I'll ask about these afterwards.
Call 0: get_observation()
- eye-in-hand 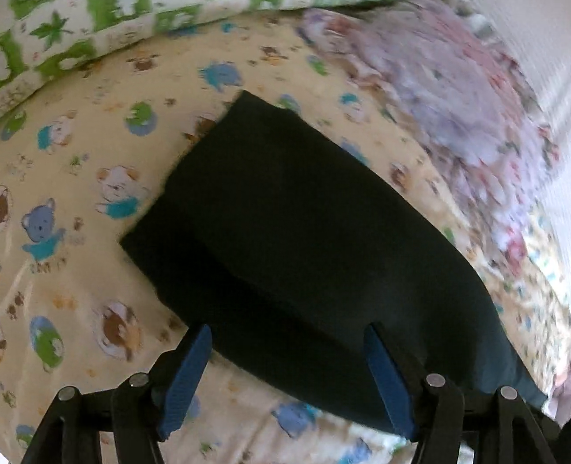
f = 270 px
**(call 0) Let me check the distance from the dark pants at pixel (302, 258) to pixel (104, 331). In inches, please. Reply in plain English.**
The straight-line distance between the dark pants at pixel (302, 258) and pixel (104, 331) is 4.7 inches.

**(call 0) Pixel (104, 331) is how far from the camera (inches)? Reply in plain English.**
The z-distance from the camera to pixel (104, 331) is 4.5 inches.

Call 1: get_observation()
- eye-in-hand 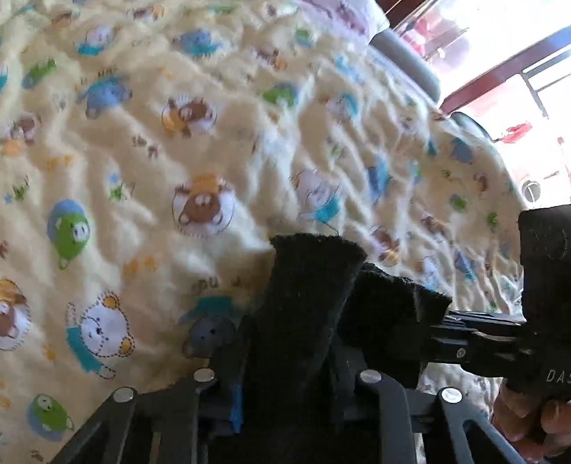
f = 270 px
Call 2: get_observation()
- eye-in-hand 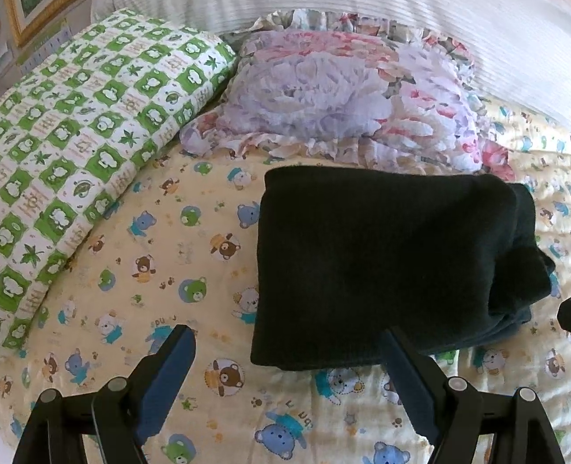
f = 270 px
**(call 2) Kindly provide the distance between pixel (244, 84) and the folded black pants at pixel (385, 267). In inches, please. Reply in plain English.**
Between pixel (244, 84) and the folded black pants at pixel (385, 267), the distance is 12.7 inches.

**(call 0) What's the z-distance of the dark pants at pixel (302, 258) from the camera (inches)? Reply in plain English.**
Measured from the camera, the dark pants at pixel (302, 258) are 6.0 inches away.

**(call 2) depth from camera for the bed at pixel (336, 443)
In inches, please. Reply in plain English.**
The bed at pixel (336, 443) appears at a camera distance of 5.5 inches.

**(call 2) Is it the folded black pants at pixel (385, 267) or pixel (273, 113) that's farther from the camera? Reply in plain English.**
Of the folded black pants at pixel (385, 267) and pixel (273, 113), the one with the larger depth is pixel (273, 113).

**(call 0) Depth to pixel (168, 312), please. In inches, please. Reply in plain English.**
By my estimate, pixel (168, 312) is 5.2 inches from the camera.

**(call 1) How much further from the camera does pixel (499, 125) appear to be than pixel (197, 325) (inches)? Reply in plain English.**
Along the optical axis, pixel (499, 125) is offset behind pixel (197, 325) by 67.6 inches.

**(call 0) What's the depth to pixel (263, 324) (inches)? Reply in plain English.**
The distance from the camera to pixel (263, 324) is 5.7 inches.

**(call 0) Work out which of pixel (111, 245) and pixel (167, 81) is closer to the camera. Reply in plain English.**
Of pixel (111, 245) and pixel (167, 81), the lower depth value goes to pixel (111, 245).

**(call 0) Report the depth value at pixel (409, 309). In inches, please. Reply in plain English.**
Relative to the camera, pixel (409, 309) sits at a depth of 6.8 inches.

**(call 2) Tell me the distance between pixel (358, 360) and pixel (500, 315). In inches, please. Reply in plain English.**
The actual distance between pixel (358, 360) and pixel (500, 315) is close to 4.6 inches.

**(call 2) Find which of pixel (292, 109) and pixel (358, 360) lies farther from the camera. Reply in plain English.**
As for pixel (292, 109) and pixel (358, 360), the farther away is pixel (292, 109).

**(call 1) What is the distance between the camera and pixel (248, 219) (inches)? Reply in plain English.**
The distance between the camera and pixel (248, 219) comes out to 5.2 inches.

